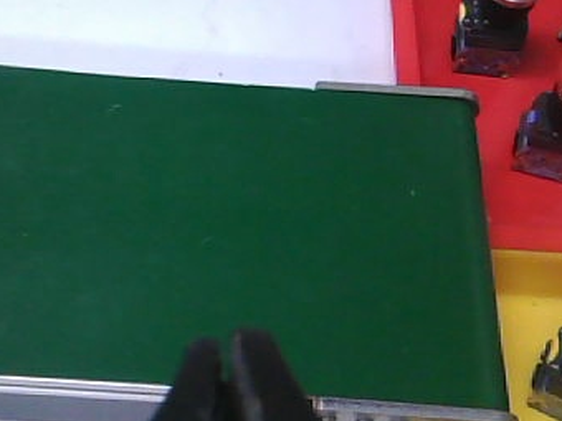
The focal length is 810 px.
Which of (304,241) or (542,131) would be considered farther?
(542,131)

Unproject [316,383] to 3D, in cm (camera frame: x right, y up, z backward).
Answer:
(1.4, -6.8, -32.2)

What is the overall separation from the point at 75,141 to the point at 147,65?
0.389 feet

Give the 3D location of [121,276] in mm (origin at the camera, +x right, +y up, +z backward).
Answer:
(-67, -28, -338)

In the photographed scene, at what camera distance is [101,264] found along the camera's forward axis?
0.340m

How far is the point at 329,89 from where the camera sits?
1.275 feet

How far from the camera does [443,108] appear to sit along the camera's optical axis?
0.390 m

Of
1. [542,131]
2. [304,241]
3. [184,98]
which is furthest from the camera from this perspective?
[542,131]

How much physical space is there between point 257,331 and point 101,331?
6.3 centimetres

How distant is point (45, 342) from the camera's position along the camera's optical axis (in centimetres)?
32.1

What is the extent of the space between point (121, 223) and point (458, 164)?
0.156 meters

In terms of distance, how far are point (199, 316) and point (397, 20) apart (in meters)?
0.222

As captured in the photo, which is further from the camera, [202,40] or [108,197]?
[202,40]

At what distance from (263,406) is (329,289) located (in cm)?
25.2

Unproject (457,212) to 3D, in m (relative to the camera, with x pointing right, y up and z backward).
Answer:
(0.078, -0.001, -0.365)

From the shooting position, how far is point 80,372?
31.7 centimetres

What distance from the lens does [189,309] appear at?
333 millimetres

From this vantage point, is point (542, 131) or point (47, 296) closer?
point (47, 296)

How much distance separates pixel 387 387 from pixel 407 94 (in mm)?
143

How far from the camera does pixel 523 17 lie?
44.7cm

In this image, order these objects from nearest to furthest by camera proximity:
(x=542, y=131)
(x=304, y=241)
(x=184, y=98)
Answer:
(x=304, y=241) < (x=184, y=98) < (x=542, y=131)

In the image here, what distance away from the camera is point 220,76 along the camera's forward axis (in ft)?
1.543

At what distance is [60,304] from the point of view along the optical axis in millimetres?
330
